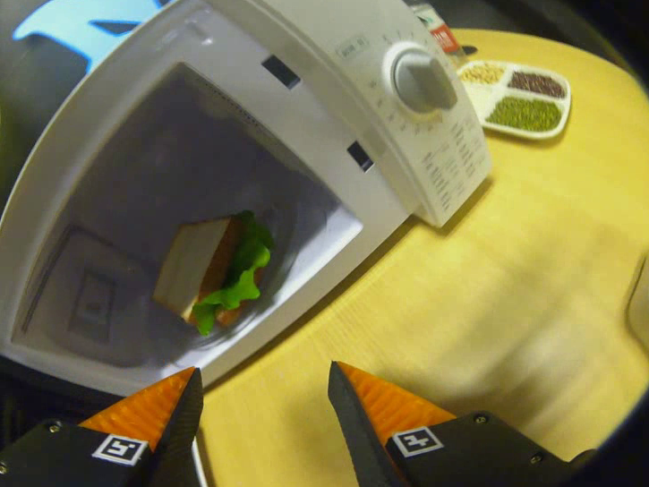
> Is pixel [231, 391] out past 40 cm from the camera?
no
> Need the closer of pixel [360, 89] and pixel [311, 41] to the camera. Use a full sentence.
Checking pixel [360, 89] against pixel [311, 41], the one with less depth is pixel [311, 41].
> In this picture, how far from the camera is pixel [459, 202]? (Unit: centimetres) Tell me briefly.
Pixel [459, 202] sits 20.7 cm from the camera.
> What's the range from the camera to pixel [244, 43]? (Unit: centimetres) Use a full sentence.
As far as I can tell, pixel [244, 43] is 9.7 cm from the camera.
